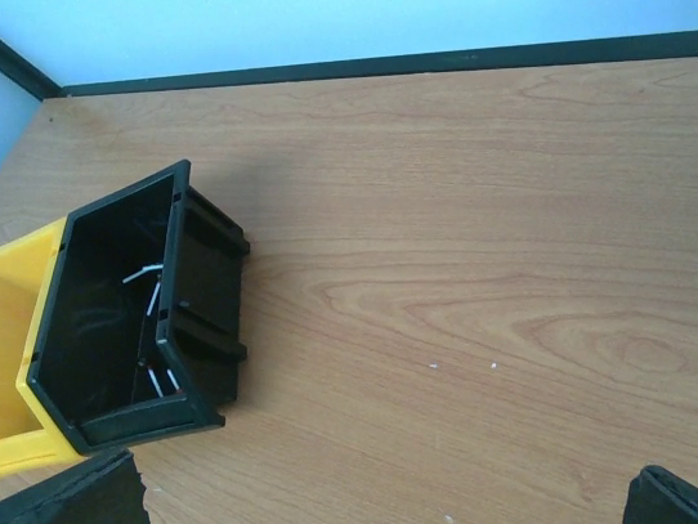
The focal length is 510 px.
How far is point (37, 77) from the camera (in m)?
0.731
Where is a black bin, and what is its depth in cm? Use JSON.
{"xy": [141, 350], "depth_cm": 40.1}
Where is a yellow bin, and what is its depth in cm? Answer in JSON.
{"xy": [5, 267], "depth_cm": 42.5}
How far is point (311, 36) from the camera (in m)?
0.464
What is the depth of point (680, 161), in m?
0.281
